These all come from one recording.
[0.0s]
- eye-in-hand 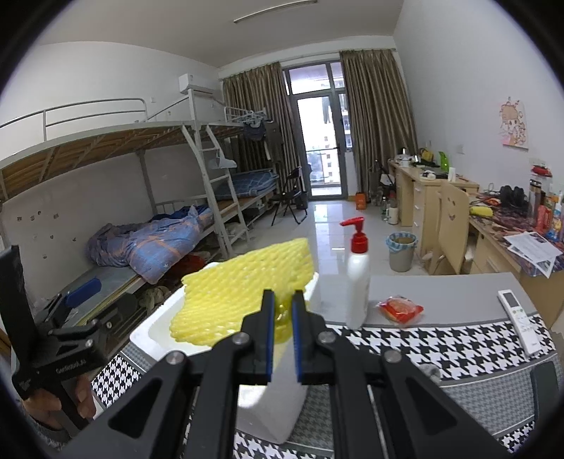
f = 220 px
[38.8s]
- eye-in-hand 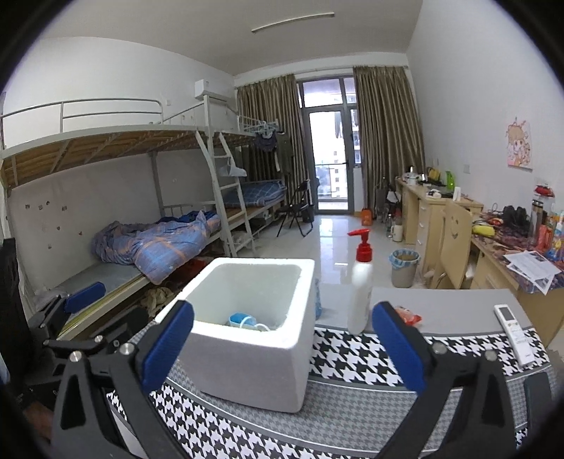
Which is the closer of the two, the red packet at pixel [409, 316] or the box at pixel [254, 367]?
box
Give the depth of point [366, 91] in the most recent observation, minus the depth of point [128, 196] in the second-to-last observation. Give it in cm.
80.5
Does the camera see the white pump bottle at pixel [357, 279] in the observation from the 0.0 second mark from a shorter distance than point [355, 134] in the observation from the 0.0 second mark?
Yes
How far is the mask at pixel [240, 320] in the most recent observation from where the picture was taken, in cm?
26.0
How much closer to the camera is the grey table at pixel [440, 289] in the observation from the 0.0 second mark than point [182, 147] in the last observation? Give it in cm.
208.7
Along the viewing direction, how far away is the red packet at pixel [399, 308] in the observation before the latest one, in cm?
34.0
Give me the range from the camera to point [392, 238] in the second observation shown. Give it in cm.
257.7
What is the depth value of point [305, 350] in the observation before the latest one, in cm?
7.5
